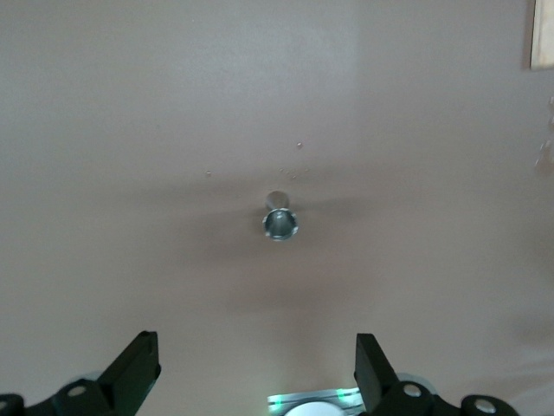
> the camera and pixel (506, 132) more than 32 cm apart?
yes
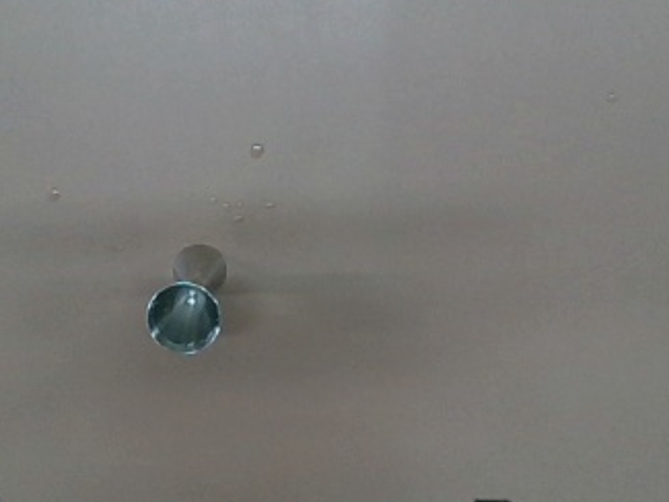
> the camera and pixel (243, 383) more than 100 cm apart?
no
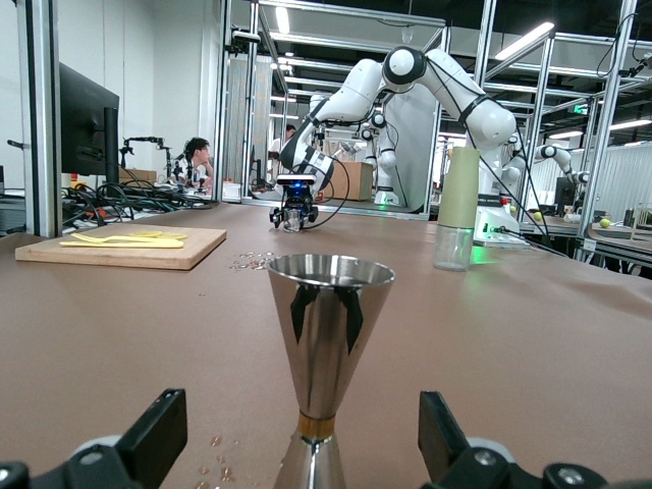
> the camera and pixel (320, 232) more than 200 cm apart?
no
